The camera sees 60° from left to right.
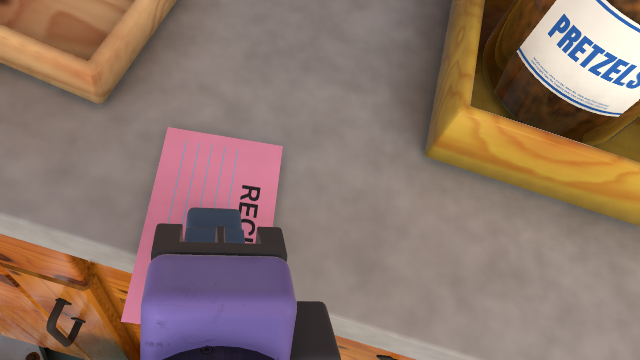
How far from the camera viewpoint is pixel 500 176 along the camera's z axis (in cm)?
39.2

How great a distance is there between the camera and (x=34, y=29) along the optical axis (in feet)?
1.21

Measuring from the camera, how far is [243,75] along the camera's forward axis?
395 mm

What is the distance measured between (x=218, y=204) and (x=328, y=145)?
0.09 meters

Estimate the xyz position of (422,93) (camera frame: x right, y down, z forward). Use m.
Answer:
(0.078, -0.066, 0.420)

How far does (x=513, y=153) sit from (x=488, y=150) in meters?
0.02

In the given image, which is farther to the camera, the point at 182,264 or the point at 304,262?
the point at 304,262

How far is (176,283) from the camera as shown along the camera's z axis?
177 millimetres

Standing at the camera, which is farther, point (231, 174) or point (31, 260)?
point (31, 260)

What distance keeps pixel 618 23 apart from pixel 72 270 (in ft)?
1.45

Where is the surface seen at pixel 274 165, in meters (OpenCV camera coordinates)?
(-0.030, -0.010, 0.364)

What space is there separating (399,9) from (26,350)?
3.259ft

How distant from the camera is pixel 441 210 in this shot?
0.38m

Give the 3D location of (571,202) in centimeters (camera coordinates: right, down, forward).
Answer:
(18.1, 1.6, 39.8)

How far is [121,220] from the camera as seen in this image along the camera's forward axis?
33.0cm

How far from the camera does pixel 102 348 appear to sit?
32.99 inches

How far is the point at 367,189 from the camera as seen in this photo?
0.37m

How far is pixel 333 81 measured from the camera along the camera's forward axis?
40.8cm

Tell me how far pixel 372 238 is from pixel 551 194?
0.458ft

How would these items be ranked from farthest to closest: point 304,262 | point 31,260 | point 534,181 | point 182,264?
point 31,260 → point 534,181 → point 304,262 → point 182,264

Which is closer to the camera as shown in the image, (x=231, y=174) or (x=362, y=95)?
(x=231, y=174)

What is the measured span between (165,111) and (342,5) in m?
0.17

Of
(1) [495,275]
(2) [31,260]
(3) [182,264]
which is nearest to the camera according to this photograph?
(3) [182,264]
